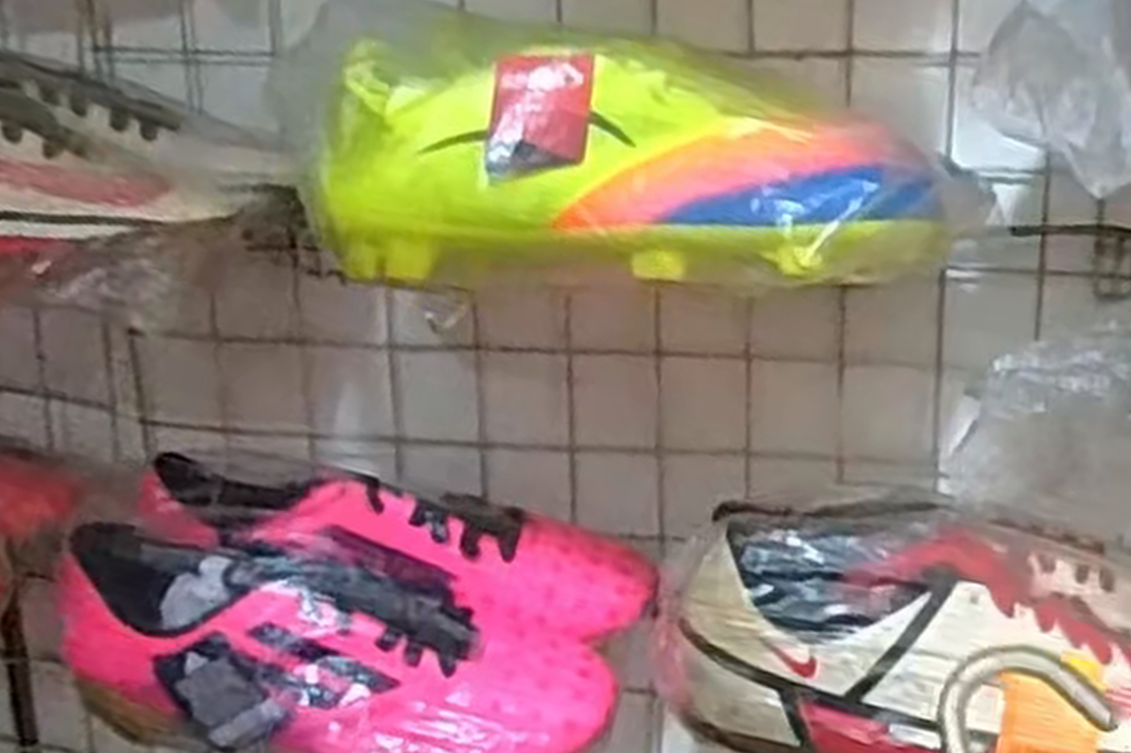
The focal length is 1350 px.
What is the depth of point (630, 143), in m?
0.491
